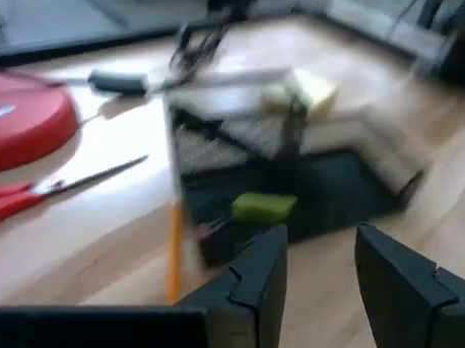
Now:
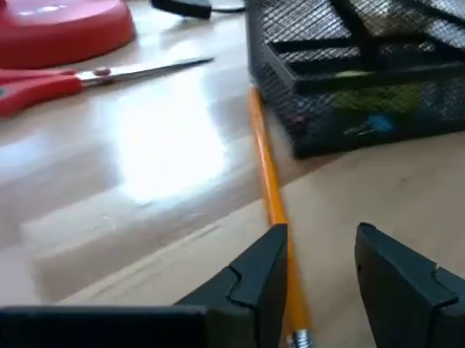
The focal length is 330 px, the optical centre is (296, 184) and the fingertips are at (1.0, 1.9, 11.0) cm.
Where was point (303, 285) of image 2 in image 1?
out of view
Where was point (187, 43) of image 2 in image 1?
[124, 132]
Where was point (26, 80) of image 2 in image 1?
out of view
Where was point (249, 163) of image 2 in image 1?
[164, 280]
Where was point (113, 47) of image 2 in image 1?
[60, 141]
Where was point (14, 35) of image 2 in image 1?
out of view
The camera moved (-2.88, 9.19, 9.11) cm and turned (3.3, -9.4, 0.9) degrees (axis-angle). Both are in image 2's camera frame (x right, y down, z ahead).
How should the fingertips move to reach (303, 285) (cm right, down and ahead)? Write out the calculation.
Same point in image 1: out of view, so can't triangulate
Depth ≈ 10.7 cm
Right of the camera = (x − centre x) × depth / focal length = (303 − 296) × 10.7 / 330 = 0.2 cm
Down from the camera = (y − centre y) × depth / focal length = (285 − 184) × 10.7 / 330 = 3.3 cm
Offset = (right, down, depth) − fingertips = (0.2, 3.3, 10.7) − (1.0, 1.9, 11.0) = (-0.8, 1.4, -0.3) cm
If I closed now, would that point be between the fingertips? maybe
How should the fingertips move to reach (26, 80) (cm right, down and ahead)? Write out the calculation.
Same point in image 1: out of view, so can't triangulate
Depth ≈ 19.3 cm
Right of the camera ≈ -16.0 cm
Down from the camera ≈ -6.2 cm
Offset = (right, down, depth) − fingertips = (-16.0, -6.2, 19.3) − (1.0, 1.9, 11.0) = (-17.0, -8.1, 8.3) cm
If I closed now, would that point be between the fingertips? no
